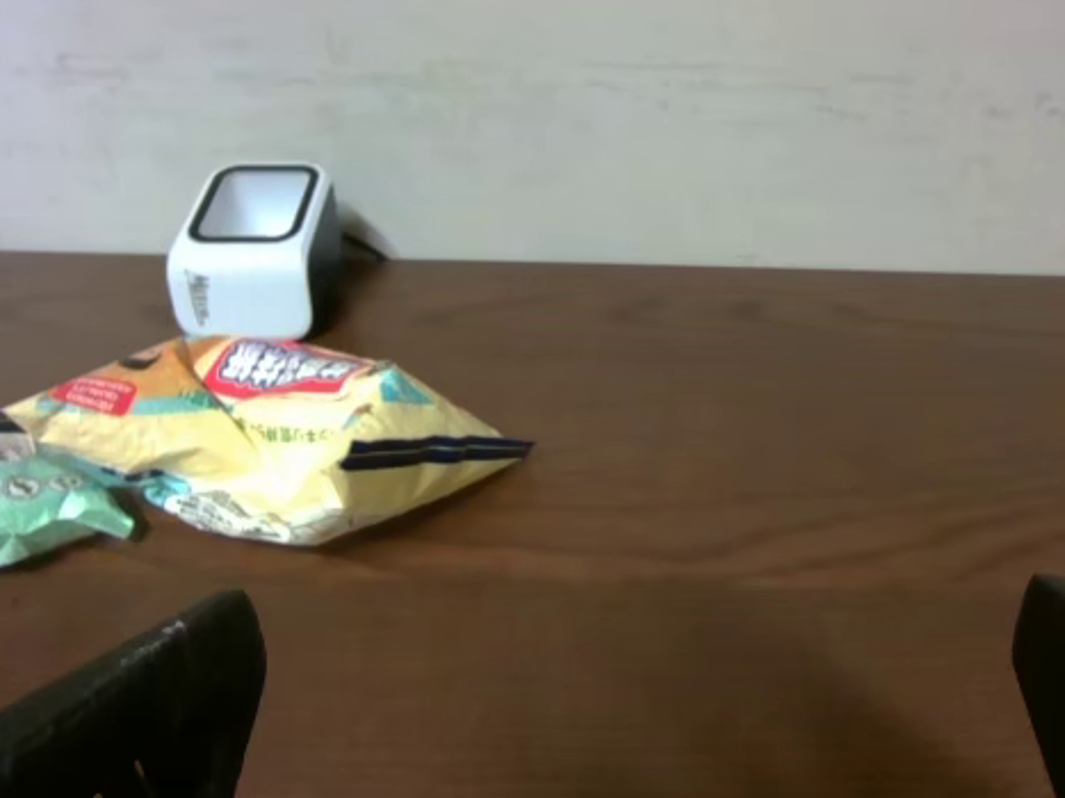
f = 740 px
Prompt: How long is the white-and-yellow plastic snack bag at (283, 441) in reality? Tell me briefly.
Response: 22.4 cm.

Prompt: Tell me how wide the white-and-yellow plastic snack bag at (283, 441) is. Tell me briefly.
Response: 9.4 cm, roughly.

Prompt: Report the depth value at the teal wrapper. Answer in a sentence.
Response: It's 31.1 cm away.

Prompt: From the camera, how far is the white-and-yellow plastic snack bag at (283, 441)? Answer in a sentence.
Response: It's 32.6 cm away.

